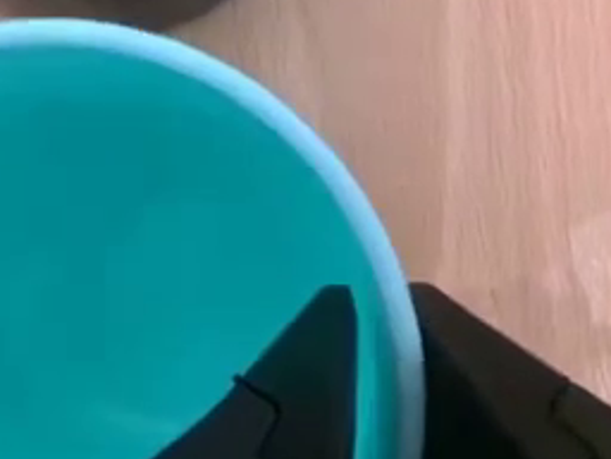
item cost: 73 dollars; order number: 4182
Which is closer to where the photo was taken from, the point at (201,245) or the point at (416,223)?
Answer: The point at (201,245)
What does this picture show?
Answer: A close view of a rounded teal container with a pale blue rim, with two dark gripper fingers on either side of its edge.
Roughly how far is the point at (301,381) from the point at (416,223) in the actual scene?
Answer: 4.4in
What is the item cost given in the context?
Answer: 73 dollars
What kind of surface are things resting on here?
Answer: They are on a light, wood-grained surface.
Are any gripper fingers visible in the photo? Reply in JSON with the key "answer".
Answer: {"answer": "yes"}
